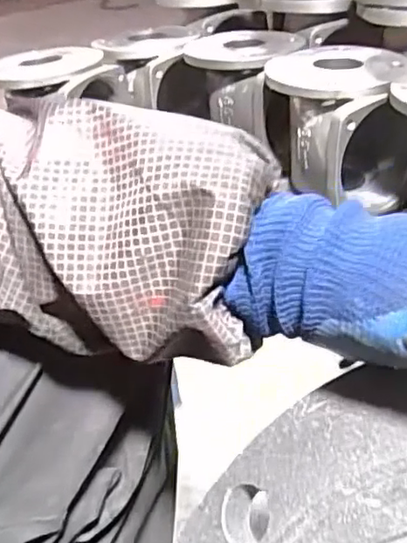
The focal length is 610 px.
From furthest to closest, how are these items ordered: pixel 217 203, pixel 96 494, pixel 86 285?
pixel 96 494 → pixel 86 285 → pixel 217 203

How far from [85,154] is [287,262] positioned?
0.295 feet

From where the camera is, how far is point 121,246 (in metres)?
0.228

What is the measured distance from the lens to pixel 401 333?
0.623ft

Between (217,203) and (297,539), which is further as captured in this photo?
(297,539)

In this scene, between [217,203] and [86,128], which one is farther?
[86,128]

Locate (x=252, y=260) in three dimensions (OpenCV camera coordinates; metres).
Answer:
(0.018, -0.004, 0.216)

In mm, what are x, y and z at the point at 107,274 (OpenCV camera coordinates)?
(-35, 1, 231)

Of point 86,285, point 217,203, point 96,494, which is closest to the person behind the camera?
point 217,203

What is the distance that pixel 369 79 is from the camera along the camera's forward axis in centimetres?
68.5

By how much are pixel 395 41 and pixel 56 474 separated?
715mm

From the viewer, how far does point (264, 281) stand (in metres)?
0.217

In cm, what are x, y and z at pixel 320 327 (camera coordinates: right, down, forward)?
(4.1, 2.0, 21.5)

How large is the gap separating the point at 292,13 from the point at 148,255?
0.826 metres

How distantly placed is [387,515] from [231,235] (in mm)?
111

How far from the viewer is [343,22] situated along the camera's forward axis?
2.874 ft

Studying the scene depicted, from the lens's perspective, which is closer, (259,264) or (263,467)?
(259,264)

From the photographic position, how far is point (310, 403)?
0.253 m

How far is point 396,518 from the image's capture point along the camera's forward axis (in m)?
0.214

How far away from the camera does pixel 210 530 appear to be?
0.267 metres

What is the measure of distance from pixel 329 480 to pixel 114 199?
0.133 meters

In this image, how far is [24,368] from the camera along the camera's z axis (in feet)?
0.976
